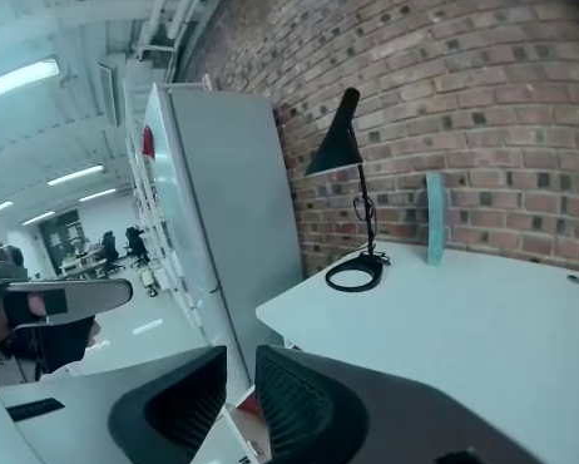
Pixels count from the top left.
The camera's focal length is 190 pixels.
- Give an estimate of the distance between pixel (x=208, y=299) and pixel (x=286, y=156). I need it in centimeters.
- Straight line: 81.7 centimeters.
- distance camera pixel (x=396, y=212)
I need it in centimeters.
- It's 70.7 centimeters away.
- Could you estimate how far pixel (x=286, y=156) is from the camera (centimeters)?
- Approximately 100.3 centimeters.
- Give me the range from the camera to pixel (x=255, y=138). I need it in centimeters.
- Depth: 81.1 centimeters.
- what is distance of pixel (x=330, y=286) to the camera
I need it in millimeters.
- I'd estimate 500 millimeters.
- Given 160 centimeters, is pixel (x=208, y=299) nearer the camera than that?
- Yes
